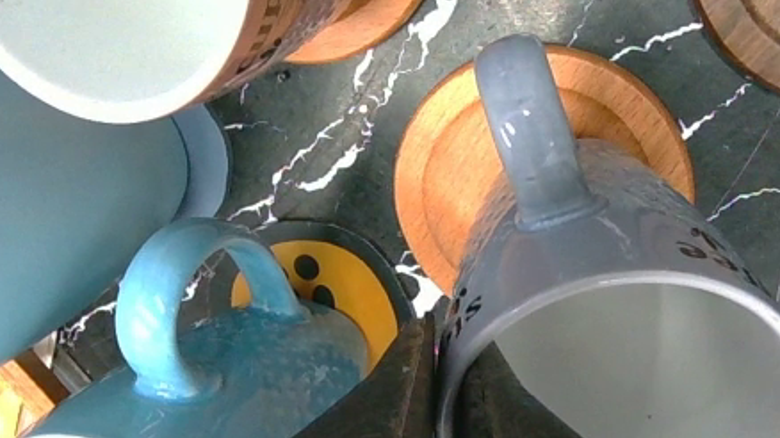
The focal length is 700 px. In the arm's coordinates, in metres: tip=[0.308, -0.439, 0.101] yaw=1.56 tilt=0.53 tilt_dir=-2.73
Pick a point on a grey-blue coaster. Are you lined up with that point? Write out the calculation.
Grey-blue coaster: pixel (203, 166)
Spot straight below the gripper: (515, 223)
Error right in the picture ~ -0.107 m
Error up in the picture ~ 0.012 m
Picture right, in the arm's axes = (cos(yaw), sin(yaw)) = (cos(1.56), sin(1.56)) = (0.011, 1.000)
Picture up, in the arm's axes = (-sin(yaw), cos(yaw)) = (-1.000, 0.011)
Move = error right * picture right + error up * picture up = -0.107 * (0.011, 1.000) + 0.012 * (-1.000, 0.011) = (-0.013, -0.107) m
Target = tip + move = (0.308, -0.439) + (-0.013, -0.107) = (0.295, -0.546) m
Length of the move = sqrt((-0.013)**2 + (-0.107)**2) = 0.108 m
Lined up (within 0.02 m)? 0.108 >= 0.02, so no
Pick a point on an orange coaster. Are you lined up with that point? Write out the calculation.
Orange coaster: pixel (447, 173)
Spot straight below the gripper: (515, 223)
Error right in the picture ~ -0.020 m
Error up in the picture ~ 0.016 m
Picture right, in the arm's axes = (cos(yaw), sin(yaw)) = (cos(1.56), sin(1.56)) = (0.011, 1.000)
Picture up, in the arm's axes = (-sin(yaw), cos(yaw)) = (-1.000, 0.011)
Move = error right * picture right + error up * picture up = -0.020 * (0.011, 1.000) + 0.016 * (-1.000, 0.011) = (-0.016, -0.020) m
Target = tip + move = (0.308, -0.439) + (-0.016, -0.020) = (0.292, -0.459) m
Length of the move = sqrt((-0.016)**2 + (-0.020)**2) = 0.026 m
Lined up (within 0.02 m)? 0.026 >= 0.02, so no
